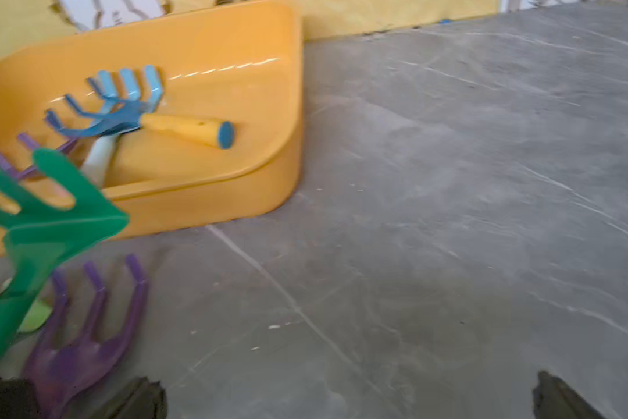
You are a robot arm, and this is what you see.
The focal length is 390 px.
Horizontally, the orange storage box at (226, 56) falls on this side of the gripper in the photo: left
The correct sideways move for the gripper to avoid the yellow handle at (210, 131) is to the right.
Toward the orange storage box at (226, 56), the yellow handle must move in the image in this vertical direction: up.
